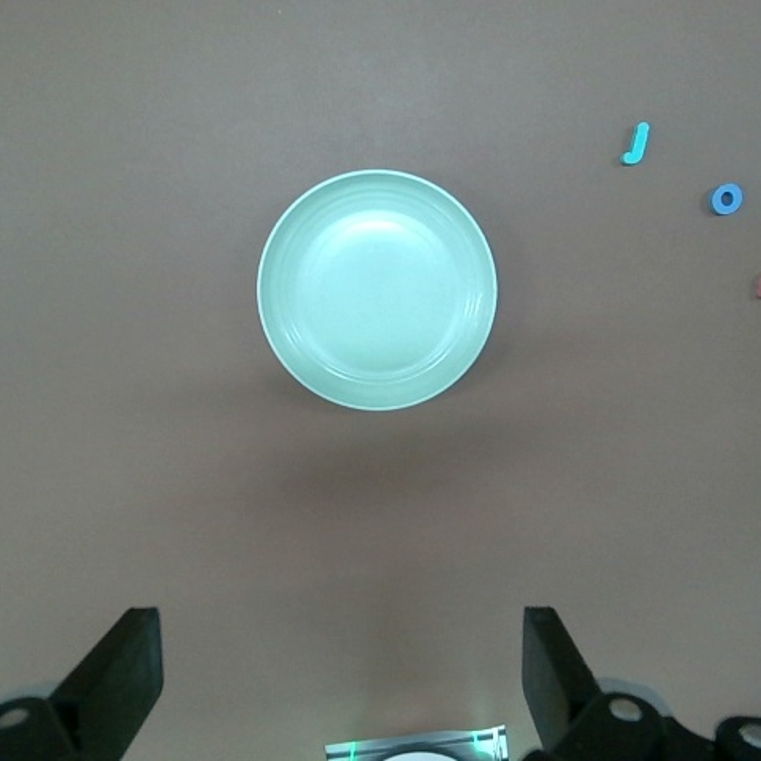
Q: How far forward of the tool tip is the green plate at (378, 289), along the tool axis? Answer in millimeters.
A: Roughly 370 mm.
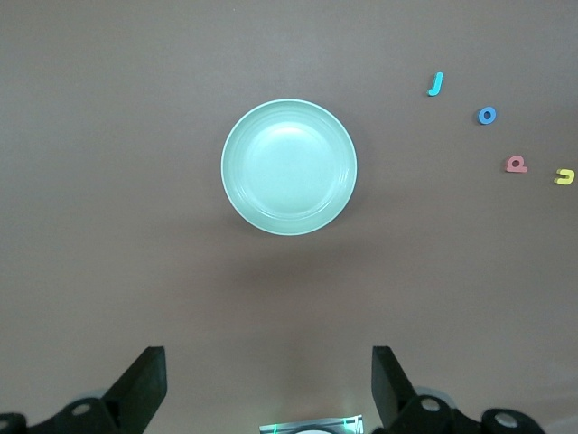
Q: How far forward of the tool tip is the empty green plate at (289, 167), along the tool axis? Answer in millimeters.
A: Roughly 373 mm.
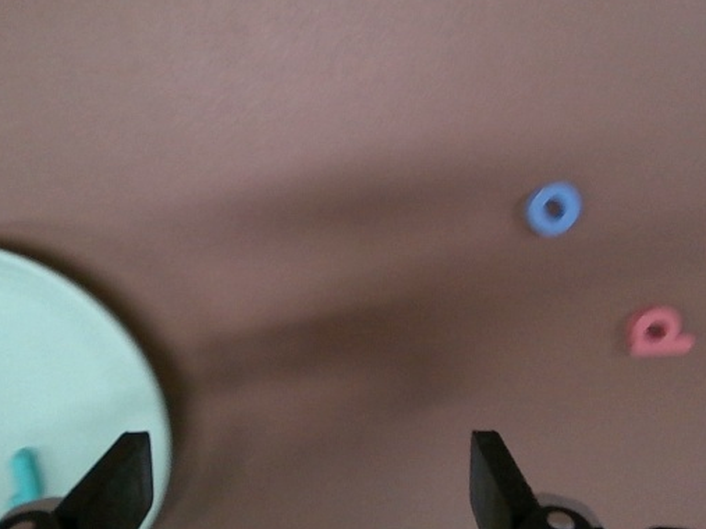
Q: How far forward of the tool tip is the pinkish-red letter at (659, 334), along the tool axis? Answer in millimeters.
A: Roughly 119 mm.
